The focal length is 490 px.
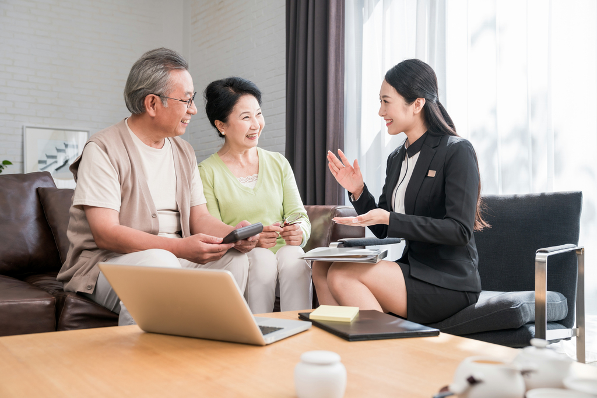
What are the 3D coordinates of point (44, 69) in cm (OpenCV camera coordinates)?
(-262, -134, 505)

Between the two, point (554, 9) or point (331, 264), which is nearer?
point (331, 264)

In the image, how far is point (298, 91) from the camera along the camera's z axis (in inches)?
158

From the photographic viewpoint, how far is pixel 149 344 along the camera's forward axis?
1.00 metres

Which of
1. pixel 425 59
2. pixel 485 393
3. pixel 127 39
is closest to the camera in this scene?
pixel 485 393

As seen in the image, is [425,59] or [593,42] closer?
[593,42]

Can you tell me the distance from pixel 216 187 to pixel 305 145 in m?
1.86

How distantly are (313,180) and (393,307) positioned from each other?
7.61ft

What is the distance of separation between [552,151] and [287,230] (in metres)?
1.39

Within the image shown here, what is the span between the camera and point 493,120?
272 centimetres

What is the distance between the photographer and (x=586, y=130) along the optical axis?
2287 mm

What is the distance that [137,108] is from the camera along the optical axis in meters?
1.86

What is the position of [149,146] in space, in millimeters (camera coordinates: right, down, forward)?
(-578, -204, 1901)

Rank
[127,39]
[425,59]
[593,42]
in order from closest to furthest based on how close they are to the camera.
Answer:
[593,42], [425,59], [127,39]

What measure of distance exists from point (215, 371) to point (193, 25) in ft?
18.5

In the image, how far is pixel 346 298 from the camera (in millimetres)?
1641

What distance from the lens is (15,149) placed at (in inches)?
193

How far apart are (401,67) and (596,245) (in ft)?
4.23

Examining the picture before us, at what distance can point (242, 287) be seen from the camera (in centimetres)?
191

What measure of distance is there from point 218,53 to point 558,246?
449 cm

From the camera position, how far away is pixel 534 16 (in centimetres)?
249

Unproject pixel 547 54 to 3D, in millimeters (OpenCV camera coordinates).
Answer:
(1243, -723, 2447)

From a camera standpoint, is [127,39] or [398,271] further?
[127,39]
